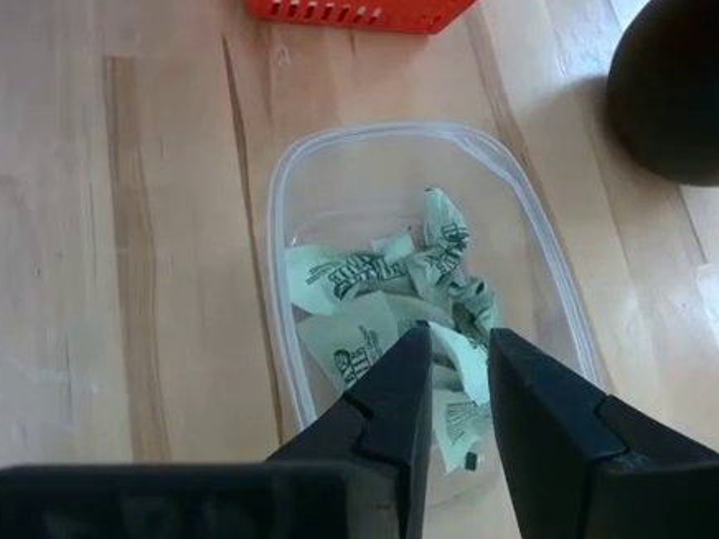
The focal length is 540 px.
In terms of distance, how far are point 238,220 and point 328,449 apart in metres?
0.152

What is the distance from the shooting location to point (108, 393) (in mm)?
175

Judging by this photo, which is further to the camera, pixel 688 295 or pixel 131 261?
pixel 688 295

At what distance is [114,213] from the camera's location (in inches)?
7.56

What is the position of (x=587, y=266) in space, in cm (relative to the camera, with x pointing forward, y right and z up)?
(24.3, 10.7, 0.2)

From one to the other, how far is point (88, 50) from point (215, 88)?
4.4cm

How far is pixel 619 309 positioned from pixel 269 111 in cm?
17.8

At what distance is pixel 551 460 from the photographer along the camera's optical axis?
7.0cm

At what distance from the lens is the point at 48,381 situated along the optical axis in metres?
0.172

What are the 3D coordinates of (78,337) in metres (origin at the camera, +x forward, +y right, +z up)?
(0.178, -0.087, -0.021)

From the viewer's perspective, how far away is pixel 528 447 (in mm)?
79

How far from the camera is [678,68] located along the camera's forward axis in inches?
8.50

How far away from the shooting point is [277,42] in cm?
23.0

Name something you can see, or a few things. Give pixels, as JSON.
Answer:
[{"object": "clear tub", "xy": [315, 168]}]

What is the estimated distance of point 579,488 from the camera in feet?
0.199

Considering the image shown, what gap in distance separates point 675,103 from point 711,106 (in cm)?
1.6

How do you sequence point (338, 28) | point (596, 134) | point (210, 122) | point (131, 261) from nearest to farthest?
point (131, 261) → point (210, 122) → point (338, 28) → point (596, 134)

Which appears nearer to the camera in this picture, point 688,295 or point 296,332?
point 296,332
